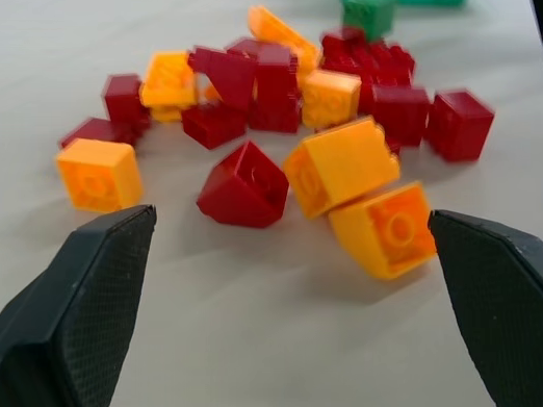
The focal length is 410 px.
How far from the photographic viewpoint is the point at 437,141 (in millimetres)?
227

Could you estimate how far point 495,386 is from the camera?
77mm

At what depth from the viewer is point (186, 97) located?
0.245 metres

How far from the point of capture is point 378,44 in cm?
31.9

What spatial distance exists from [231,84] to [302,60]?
6.2cm

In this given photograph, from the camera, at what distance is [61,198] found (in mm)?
206

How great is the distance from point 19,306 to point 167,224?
127mm

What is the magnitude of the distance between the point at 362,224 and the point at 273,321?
5.3cm

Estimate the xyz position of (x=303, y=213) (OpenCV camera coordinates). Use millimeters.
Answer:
(15, 5, 194)

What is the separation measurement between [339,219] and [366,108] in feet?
0.312

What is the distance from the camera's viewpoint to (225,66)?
0.241 metres

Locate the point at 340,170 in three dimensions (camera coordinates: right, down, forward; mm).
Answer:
(30, -14, 178)

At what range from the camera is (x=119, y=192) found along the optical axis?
0.188 metres

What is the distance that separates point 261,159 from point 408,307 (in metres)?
0.090

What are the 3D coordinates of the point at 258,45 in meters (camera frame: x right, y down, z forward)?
(-0.009, -0.106, 0.271)

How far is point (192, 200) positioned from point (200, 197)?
0.047ft

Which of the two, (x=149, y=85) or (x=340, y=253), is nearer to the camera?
(x=340, y=253)

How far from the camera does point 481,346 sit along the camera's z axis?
0.268 ft

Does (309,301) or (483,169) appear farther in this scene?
(483,169)

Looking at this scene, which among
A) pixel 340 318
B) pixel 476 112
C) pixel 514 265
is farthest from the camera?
pixel 476 112

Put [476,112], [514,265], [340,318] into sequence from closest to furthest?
[514,265] < [340,318] < [476,112]

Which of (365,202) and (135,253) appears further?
(365,202)

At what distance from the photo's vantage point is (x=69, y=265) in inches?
2.65
